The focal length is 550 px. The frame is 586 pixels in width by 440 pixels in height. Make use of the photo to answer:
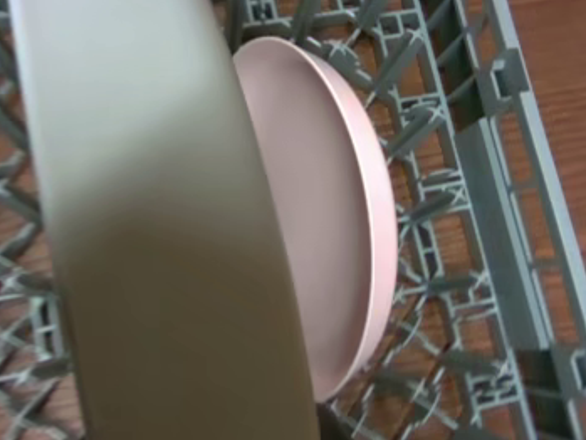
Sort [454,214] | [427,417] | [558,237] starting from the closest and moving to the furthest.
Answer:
[558,237] < [427,417] < [454,214]

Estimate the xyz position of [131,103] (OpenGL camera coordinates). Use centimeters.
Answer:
(-1.8, 1.3, -6.0)

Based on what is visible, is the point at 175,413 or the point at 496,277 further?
the point at 496,277

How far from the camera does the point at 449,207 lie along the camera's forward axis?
1.315 ft

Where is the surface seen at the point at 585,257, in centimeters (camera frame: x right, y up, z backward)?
(22.5, -2.9, -43.2)

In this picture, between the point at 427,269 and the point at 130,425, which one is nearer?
the point at 130,425

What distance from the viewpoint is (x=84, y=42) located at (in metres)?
0.061

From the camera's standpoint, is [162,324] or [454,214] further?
[454,214]

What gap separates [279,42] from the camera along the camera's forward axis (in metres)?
0.249

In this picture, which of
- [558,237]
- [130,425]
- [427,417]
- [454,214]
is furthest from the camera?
[454,214]

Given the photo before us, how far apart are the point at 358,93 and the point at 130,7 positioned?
0.372 metres

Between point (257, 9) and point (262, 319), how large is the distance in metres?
0.393

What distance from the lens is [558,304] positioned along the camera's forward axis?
0.374m

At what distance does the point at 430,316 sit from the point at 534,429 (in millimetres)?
104

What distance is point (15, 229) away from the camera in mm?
366

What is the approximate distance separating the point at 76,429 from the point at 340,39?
1.114 feet

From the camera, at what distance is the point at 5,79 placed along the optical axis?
1.248 ft

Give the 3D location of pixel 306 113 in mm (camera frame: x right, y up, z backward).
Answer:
(6, 49, -252)

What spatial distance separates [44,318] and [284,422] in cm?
34.2

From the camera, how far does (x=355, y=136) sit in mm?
213

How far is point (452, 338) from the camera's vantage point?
392mm

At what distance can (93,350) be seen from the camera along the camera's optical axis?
0.180ft
